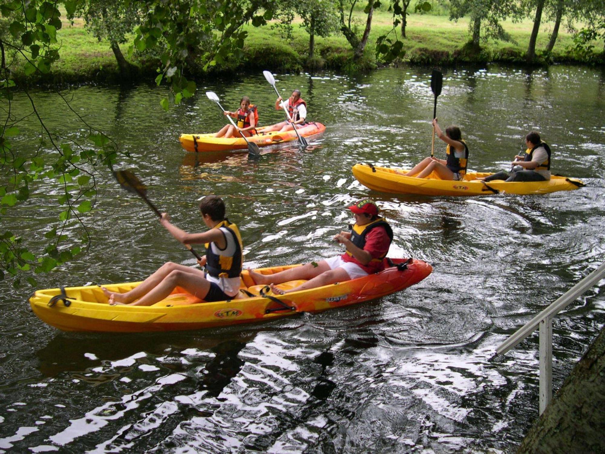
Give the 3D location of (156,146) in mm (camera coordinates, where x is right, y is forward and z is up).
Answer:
(-3422, 13094, 1876)

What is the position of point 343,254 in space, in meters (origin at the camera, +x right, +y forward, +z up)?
(0.50, 6.86, -0.34)

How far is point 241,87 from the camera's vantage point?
21469 mm

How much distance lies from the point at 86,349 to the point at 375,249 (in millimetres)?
3256

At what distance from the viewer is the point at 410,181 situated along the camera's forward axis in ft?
33.4

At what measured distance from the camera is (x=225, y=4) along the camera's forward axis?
4359 millimetres

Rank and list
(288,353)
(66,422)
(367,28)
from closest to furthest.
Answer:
(66,422), (288,353), (367,28)

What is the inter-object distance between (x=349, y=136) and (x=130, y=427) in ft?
37.1

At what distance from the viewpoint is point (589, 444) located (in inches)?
85.7

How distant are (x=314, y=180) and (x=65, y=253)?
785 cm

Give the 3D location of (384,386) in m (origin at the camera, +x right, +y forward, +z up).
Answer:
(0.74, 5.04, -1.44)

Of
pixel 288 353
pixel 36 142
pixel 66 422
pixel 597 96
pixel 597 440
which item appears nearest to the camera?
pixel 597 440

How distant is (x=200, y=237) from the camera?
18.2ft

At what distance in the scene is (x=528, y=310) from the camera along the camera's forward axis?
6.46m

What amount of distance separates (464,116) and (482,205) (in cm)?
813

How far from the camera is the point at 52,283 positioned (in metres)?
6.77

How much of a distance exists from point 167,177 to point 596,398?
9747 mm

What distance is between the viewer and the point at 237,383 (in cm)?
510

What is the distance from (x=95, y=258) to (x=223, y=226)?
2653mm

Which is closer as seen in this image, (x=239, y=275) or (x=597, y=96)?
(x=239, y=275)

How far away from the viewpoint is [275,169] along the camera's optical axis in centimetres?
1184

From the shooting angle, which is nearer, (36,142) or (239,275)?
(239,275)
